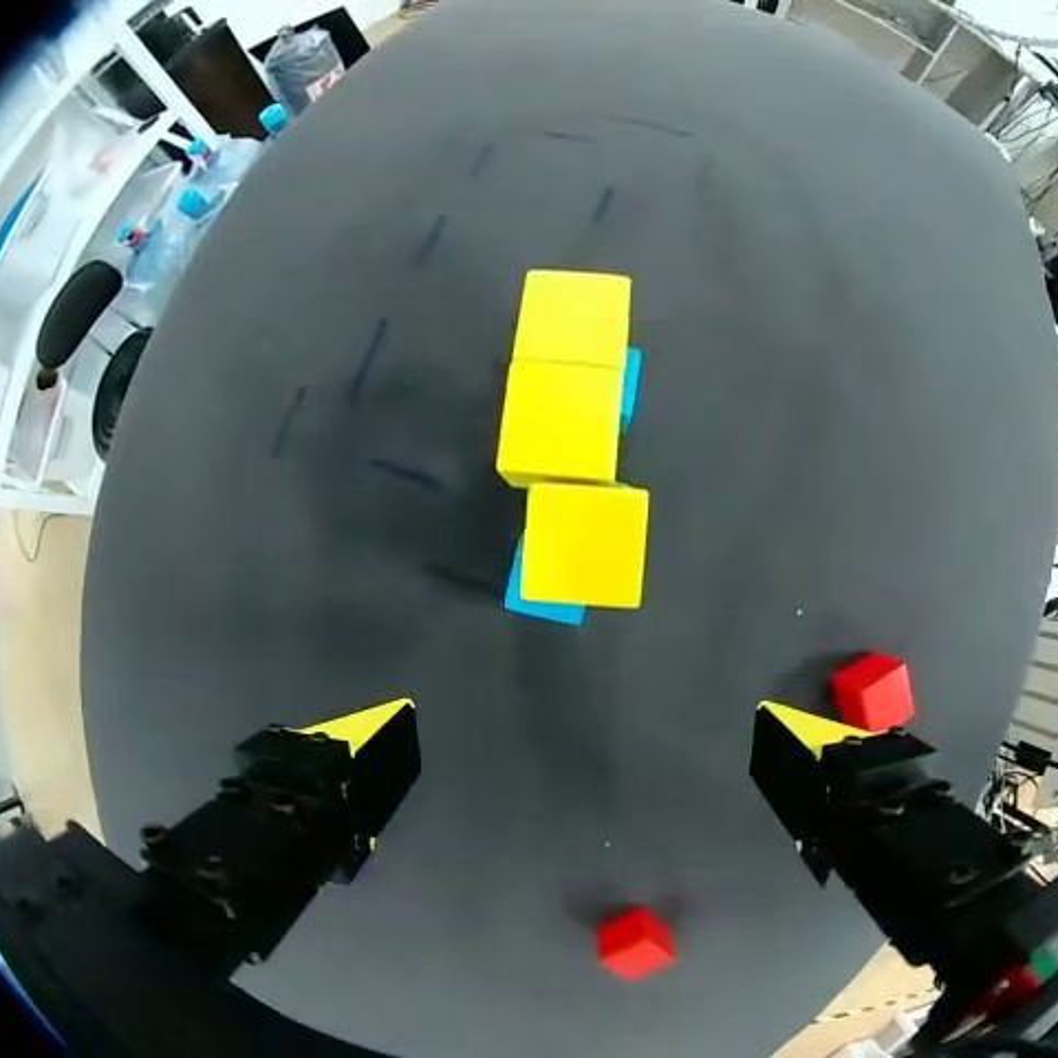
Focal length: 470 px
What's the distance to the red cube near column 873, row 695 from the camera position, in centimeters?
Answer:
about 17.3 cm
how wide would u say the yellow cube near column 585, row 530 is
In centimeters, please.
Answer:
about 3.0 cm
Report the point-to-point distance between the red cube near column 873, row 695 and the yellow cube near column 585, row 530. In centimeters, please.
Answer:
about 16.2 cm
